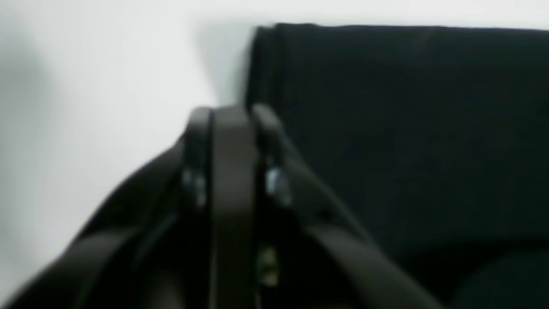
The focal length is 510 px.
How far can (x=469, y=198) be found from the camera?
0.713ft

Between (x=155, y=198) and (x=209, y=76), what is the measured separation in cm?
15.2

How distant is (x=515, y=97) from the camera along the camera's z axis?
0.219m

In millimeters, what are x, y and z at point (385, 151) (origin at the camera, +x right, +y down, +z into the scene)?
(45, -1, 217)

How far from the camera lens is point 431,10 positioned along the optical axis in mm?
223

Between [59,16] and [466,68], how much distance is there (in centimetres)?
19.1

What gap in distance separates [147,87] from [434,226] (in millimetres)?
141

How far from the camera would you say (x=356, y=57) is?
0.221m

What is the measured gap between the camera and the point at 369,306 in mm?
69

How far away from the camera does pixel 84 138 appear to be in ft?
0.780

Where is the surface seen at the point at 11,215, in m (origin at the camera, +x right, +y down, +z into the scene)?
(-0.129, 0.030, 0.238)

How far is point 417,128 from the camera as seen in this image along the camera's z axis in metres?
0.219

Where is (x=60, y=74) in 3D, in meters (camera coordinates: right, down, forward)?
(-0.106, -0.039, 0.241)

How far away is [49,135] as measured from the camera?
0.239 metres

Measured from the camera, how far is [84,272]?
71mm

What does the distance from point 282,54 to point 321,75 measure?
0.019 m

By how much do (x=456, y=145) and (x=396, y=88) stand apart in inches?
1.34

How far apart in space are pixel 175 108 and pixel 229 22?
0.047m
